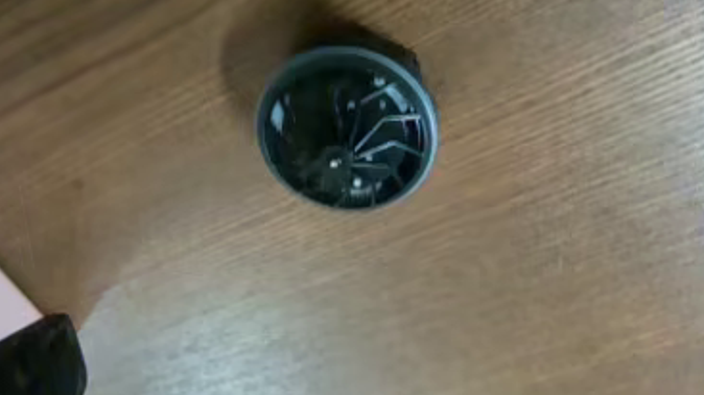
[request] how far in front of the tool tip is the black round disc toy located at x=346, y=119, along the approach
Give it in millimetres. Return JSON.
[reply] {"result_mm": 86}
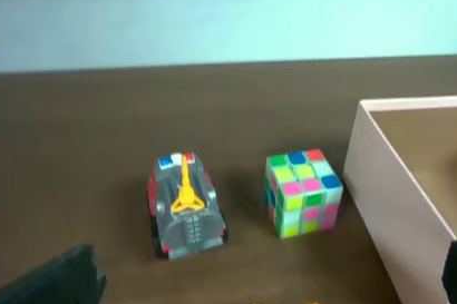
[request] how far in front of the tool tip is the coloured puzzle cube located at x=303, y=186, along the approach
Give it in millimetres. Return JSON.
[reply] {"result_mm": 195}
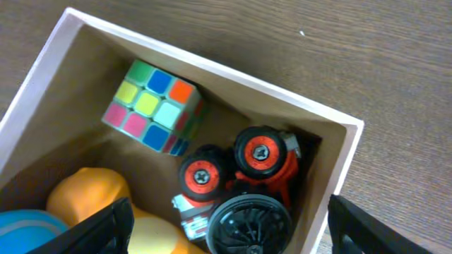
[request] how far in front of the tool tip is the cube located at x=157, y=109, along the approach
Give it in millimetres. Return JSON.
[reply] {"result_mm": 91}
